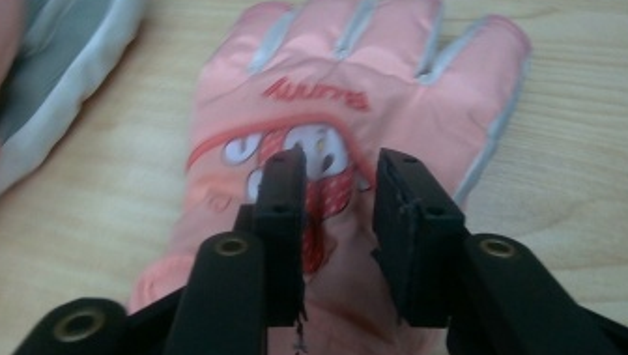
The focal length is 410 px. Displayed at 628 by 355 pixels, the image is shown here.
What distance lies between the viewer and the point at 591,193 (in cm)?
15.7

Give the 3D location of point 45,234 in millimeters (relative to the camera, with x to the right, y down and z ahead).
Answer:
(-101, 21, 149)

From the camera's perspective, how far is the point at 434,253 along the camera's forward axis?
0.251 feet

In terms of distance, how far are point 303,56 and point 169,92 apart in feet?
0.208

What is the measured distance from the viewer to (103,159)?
16.1cm

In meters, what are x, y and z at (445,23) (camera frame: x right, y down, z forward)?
(0.062, -0.073, 0.191)

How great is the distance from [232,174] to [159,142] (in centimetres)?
5.0

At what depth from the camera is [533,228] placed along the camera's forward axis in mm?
151

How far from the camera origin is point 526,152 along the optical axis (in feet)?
0.537

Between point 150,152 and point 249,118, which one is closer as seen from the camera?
point 249,118

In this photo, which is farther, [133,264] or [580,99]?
[580,99]

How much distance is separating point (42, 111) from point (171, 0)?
3.35 inches

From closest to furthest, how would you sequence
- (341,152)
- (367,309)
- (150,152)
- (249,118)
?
(367,309) < (341,152) < (249,118) < (150,152)

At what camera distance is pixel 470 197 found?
156mm

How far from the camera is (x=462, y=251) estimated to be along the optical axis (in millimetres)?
73

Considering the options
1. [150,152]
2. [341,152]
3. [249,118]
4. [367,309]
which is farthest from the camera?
[150,152]

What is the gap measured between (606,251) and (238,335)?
149 millimetres

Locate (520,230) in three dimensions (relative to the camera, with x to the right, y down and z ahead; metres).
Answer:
(0.075, 0.019, 0.151)

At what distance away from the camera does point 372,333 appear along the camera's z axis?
0.095 m

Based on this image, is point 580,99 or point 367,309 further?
point 580,99

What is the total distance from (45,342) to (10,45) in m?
0.131

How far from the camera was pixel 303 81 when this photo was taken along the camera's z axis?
140mm
